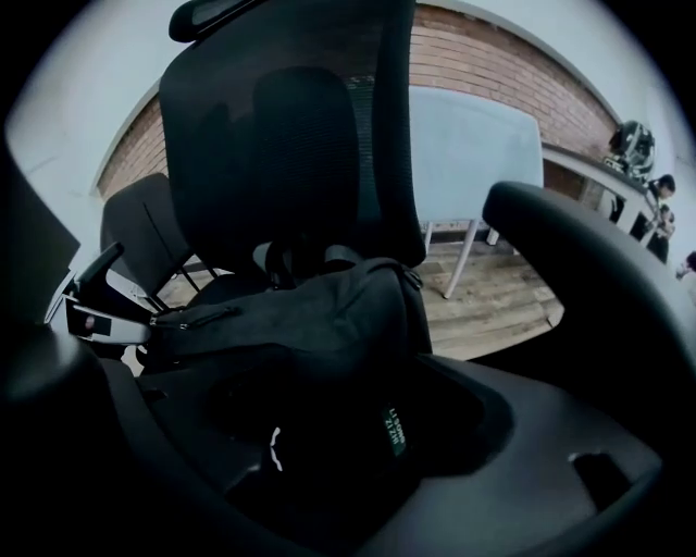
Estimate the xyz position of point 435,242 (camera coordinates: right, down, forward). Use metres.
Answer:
(0.591, -0.234, 1.068)

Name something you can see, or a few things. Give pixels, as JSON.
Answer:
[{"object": "bag", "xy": [317, 317]}, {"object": "tall mesh backrest", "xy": [295, 132]}]

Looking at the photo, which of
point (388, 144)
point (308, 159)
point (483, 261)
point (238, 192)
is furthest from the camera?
point (483, 261)

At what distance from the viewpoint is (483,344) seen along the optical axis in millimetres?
551

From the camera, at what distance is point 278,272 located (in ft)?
0.864

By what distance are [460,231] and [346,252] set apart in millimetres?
1126

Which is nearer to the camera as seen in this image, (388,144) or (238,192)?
(388,144)

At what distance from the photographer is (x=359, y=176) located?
0.175m

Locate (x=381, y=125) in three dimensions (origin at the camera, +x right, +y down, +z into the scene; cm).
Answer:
(3.1, -15.4, 13.3)

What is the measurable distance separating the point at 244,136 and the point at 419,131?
0.941 feet

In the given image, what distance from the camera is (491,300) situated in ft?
2.259

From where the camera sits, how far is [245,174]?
0.621ft

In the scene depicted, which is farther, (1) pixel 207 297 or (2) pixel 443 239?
(2) pixel 443 239

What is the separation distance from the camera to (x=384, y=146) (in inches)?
5.68

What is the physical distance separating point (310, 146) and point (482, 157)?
34.7 centimetres

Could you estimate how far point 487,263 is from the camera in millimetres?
875

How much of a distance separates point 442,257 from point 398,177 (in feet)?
3.147

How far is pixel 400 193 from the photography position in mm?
166
